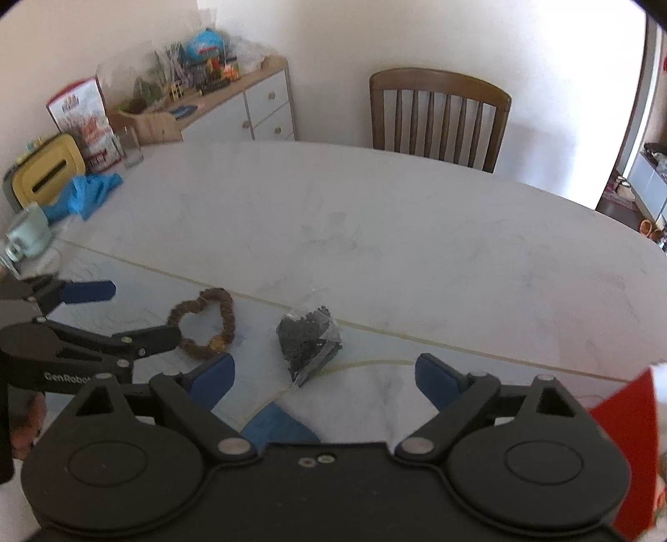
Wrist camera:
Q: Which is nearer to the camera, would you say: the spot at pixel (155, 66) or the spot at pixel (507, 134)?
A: spot at pixel (155, 66)
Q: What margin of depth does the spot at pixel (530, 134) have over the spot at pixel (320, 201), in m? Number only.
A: 0.457
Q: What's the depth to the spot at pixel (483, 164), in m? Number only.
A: 0.907
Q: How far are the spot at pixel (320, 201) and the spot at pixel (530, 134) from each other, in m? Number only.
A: 0.952
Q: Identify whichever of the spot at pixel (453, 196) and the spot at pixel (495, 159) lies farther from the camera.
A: spot at pixel (495, 159)
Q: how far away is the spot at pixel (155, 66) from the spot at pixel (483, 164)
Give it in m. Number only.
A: 1.113
